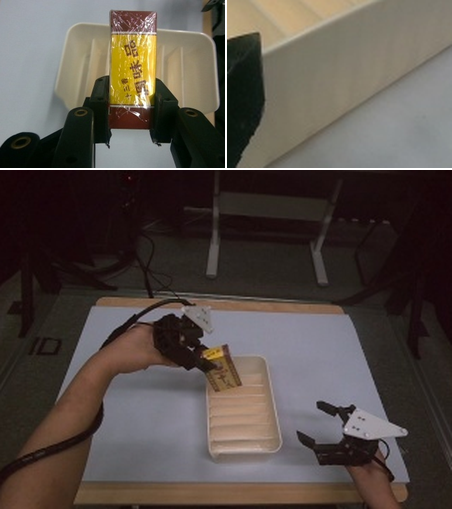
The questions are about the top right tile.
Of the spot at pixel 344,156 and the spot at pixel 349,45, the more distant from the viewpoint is the spot at pixel 344,156.
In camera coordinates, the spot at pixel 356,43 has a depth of 7.1 inches.
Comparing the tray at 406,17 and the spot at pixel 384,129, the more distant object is the spot at pixel 384,129.
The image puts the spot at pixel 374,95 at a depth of 9.8 inches.
